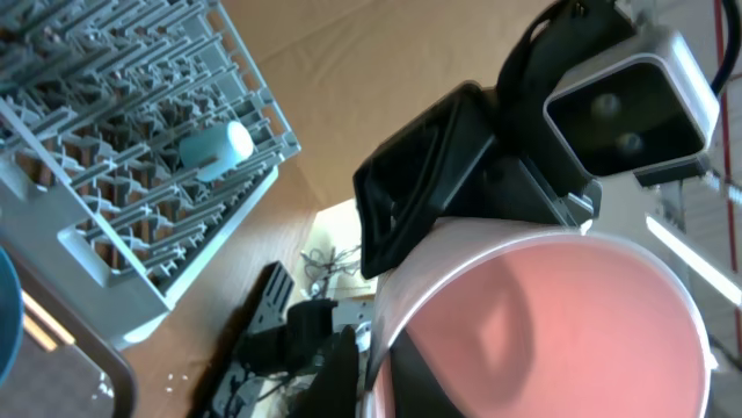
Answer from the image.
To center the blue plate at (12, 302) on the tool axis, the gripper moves 274 mm left and 116 mm down.
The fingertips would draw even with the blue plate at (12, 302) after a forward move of 152 mm.
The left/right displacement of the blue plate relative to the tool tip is 274 mm left.
